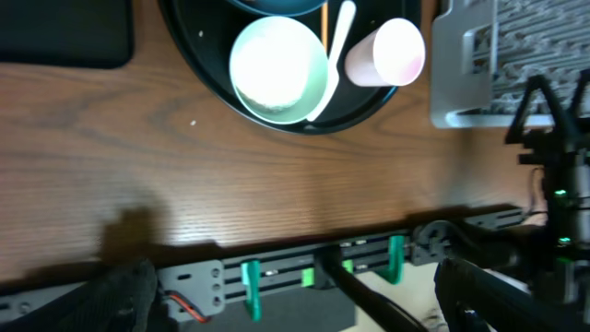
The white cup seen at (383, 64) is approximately 10 cm in width.
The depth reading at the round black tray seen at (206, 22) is 35 cm.
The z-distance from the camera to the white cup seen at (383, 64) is 37 cm.
